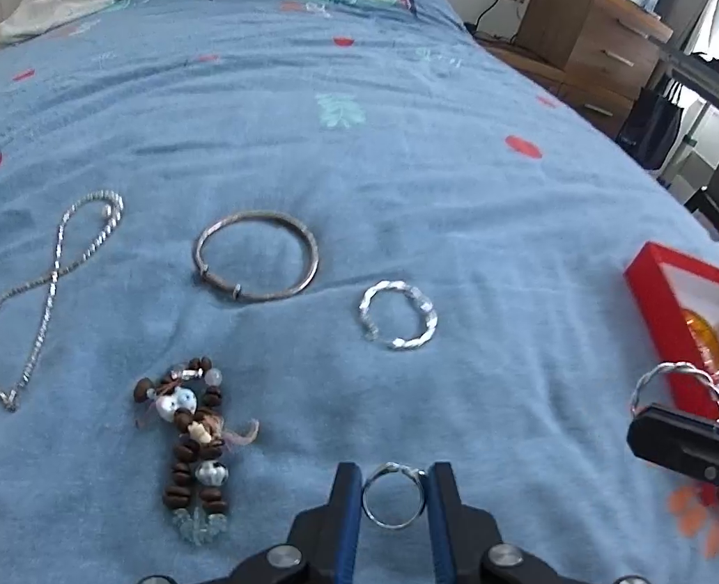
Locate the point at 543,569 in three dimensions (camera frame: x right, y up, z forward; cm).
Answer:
(3.5, -5.2, 6.3)

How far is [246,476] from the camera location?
0.15m

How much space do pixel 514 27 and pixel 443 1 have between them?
67.3 centimetres

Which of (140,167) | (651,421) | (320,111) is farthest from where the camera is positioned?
(320,111)

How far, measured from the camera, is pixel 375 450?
167 mm

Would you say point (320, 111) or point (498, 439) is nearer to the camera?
point (498, 439)

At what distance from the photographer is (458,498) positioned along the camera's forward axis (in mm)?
92

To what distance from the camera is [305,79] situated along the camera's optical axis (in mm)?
458

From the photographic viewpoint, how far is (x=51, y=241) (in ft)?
0.71

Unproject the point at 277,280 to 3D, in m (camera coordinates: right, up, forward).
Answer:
(-0.044, 0.007, 0.226)

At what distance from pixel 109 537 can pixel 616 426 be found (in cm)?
25.1

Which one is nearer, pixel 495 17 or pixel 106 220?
pixel 106 220

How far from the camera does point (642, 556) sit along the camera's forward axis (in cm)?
14.1

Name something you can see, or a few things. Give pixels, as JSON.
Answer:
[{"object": "small ring", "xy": [393, 497]}]

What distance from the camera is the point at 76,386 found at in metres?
0.16

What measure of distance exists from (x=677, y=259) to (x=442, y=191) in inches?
8.19

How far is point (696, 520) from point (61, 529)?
12.45 inches

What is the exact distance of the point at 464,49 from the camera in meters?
0.81
